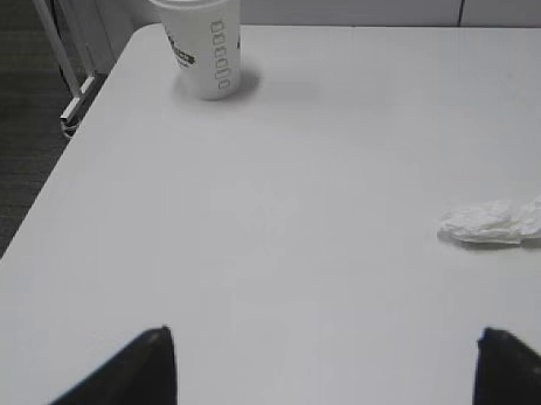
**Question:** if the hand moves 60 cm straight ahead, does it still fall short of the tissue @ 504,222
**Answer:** nope

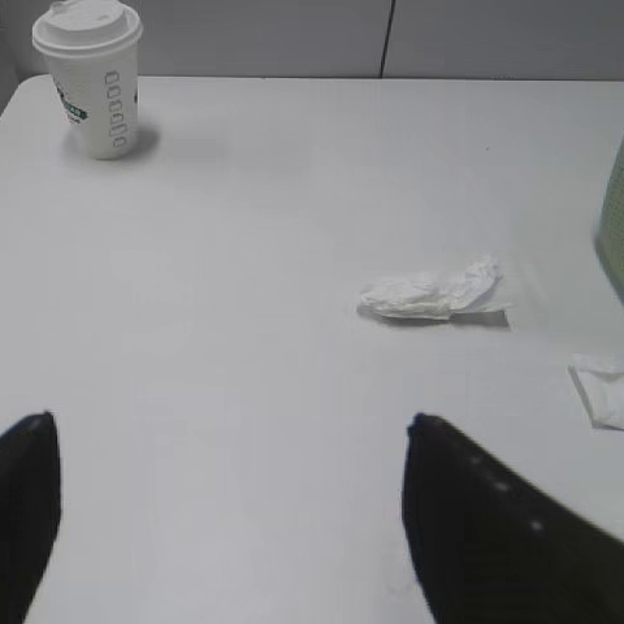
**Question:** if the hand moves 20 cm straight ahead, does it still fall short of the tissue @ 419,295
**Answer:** yep

